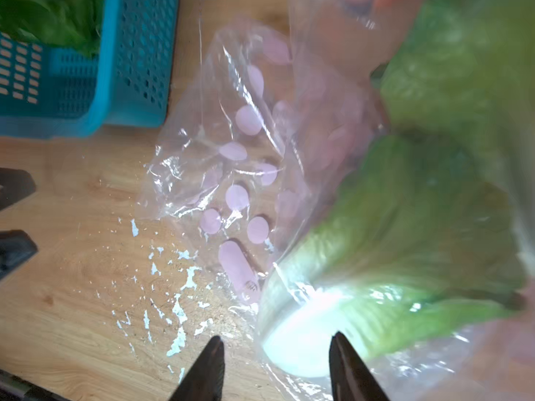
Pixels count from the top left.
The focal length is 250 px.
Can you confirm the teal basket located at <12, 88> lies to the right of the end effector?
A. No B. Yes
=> A
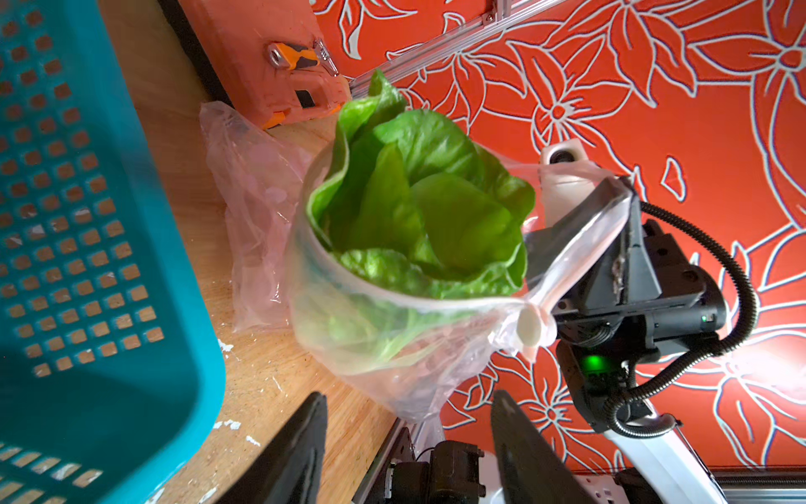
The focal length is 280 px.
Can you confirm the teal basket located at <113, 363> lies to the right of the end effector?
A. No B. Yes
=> A
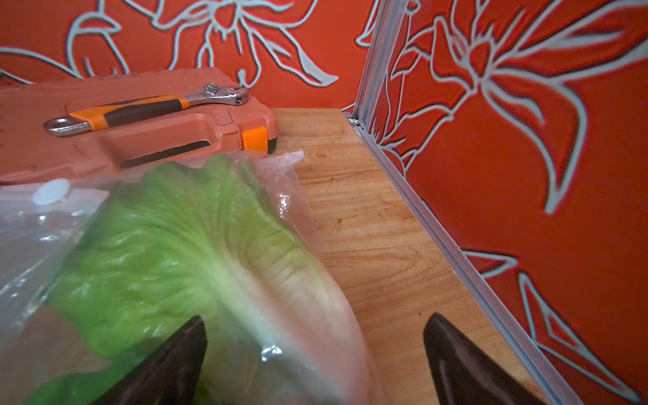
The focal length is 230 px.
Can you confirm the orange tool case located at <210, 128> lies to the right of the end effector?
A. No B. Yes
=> A
